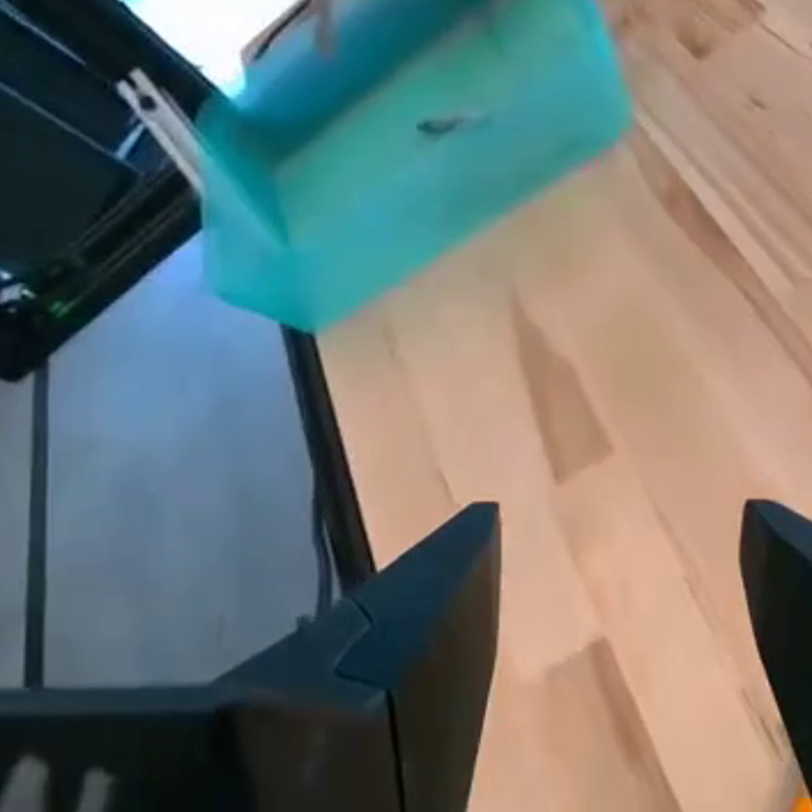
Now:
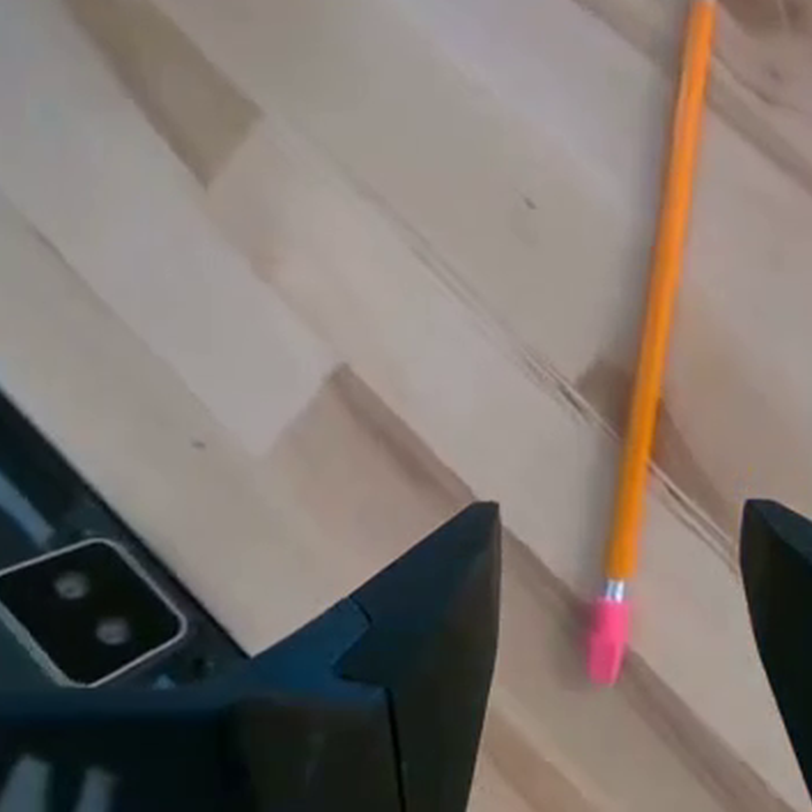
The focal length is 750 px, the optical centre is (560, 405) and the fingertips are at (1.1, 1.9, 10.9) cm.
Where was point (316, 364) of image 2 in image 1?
[586, 630]
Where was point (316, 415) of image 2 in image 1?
[572, 666]
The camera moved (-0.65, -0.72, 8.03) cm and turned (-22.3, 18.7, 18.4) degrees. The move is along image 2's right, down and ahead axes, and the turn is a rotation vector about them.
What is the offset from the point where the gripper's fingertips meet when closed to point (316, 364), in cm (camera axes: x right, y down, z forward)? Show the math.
In image 1: (586, 630)
Lens distortion: small
Corrected for the turn = (586, 630) rotated by (22.3, -18.7, -18.4) degrees = (363, 357)
Disparity in x = 363 - 316 = 47 px
Pixels from centre = 363 - 560 = -197 px
Depth = (focal length * move right - pixels from centre * move ahead) / disparity = (750 * (-0.65) - (-197) * 8.03) / 47 = (-487.5 - (-1581.91)) / 47 = 1094.41 / 47 = 23.3 cm
Right of the camera = (x - centre x) * depth / focal length = (316 - 560) * 23.3 / 750 = -7.6 cm
Down from the camera = (y - centre y) * depth / focal length = (364 - 405) * 23.3 / 750 = -1.3 cm
From the fingertips = (right, down, depth) - fingertips = (-7.6, -1.3, 23.3) - (1.1, 1.9, 10.9) = (-8.7, -3.2, 12.4) cm
If I closed now, would that point be between the fingertips? no
